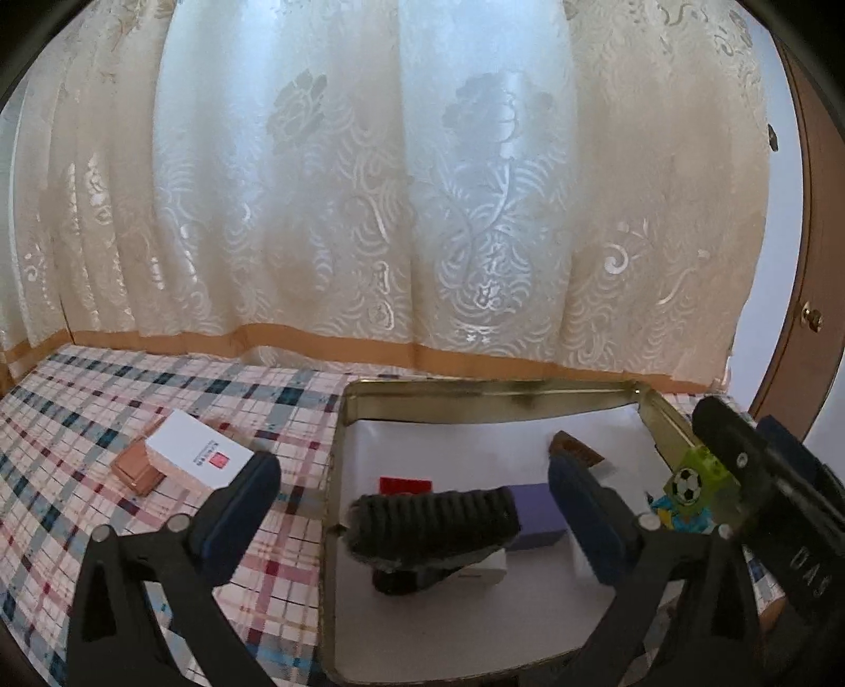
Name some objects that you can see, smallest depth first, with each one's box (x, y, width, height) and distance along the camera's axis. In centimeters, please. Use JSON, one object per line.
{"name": "black brush", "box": [344, 487, 176, 108], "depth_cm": 10.8}
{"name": "white box", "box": [441, 549, 66, 36], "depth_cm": 13.6}
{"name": "purple box", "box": [506, 483, 62, 68], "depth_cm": 16.1}
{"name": "white box", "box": [146, 410, 107, 82], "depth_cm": 17.0}
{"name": "red block", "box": [379, 476, 54, 19], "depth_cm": 17.6}
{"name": "brown box", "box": [319, 379, 379, 308], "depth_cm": 25.1}

